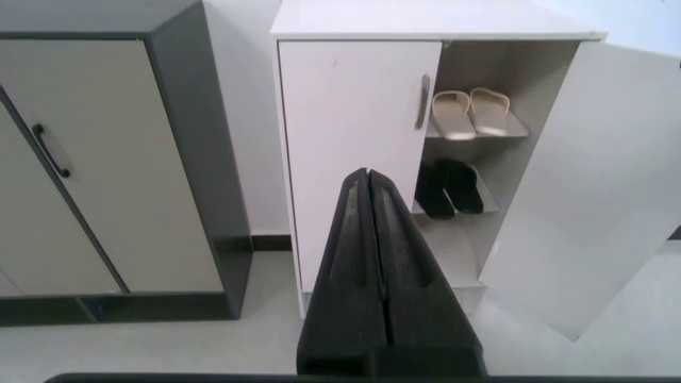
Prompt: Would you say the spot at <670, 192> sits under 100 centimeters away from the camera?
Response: Yes

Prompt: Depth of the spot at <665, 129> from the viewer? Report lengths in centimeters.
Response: 51.8

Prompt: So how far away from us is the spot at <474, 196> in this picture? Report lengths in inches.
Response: 32.0

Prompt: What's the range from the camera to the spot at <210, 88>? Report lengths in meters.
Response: 0.734

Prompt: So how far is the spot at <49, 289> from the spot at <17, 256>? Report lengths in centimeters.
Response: 11.4

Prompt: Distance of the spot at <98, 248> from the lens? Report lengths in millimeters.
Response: 747

